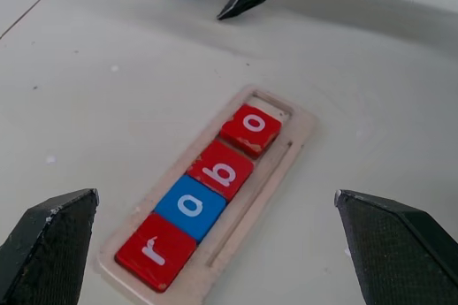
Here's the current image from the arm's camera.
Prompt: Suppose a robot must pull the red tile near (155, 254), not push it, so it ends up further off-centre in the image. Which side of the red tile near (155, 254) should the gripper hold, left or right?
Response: left

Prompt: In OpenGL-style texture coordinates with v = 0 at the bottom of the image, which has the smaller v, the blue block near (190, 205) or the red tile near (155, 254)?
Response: the red tile

